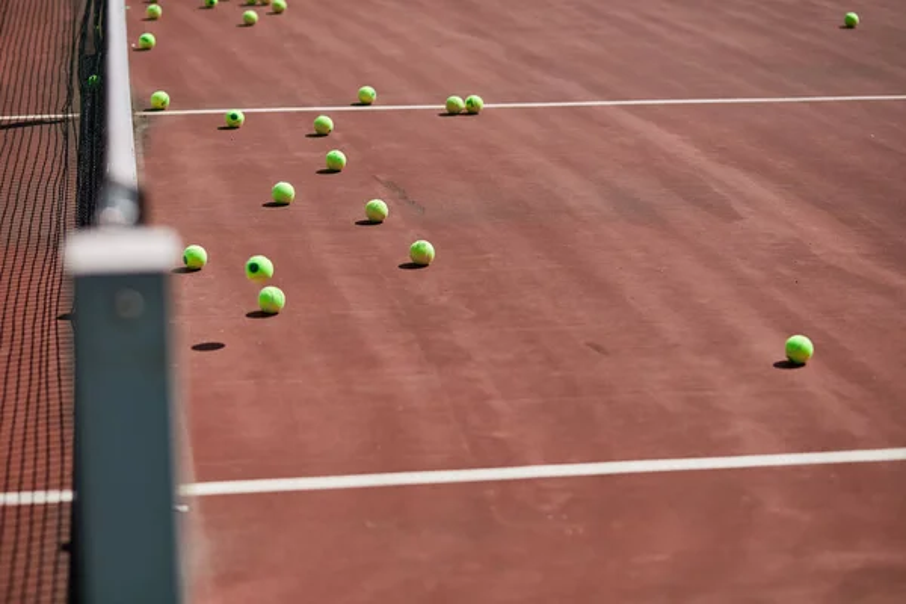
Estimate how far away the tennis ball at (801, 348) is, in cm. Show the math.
Endpoints: (799, 334), (799, 365)
Real span ≈ 18.3 cm
Apparent span = 365 - 334 = 31 px
Focal length ≈ 1470 px
Distance from the camera = focal length · real span / apparent span = 1470 · 18.3 / 31 = 867.8 cm
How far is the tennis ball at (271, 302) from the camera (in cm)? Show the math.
Endpoints: (271, 285), (271, 314)
Real span ≈ 18.0 cm
Apparent span = 314 - 285 = 29 px
Distance from the camera = focal length · real span / apparent span = 1470 · 18.0 / 29 = 912.4 cm
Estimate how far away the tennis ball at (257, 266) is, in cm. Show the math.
Endpoints: (244, 267), (273, 267)
Real span ≈ 19.3 cm
Apparent span = 273 - 244 = 29 px
Distance from the camera = focal length · real span / apparent span = 1470 · 19.3 / 29 = 978.3 cm
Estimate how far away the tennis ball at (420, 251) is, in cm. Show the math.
Endpoints: (409, 252), (435, 252)
Real span ≈ 18.3 cm
Apparent span = 435 - 409 = 26 px
Distance from the camera = focal length · real span / apparent span = 1470 · 18.3 / 26 = 1034.7 cm
